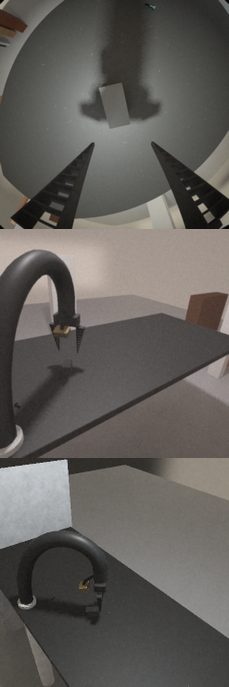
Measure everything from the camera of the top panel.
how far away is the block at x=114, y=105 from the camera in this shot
Approx. 5.5 in
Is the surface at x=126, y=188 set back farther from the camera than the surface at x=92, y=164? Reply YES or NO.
YES
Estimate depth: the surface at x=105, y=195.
Approx. 10.5 in
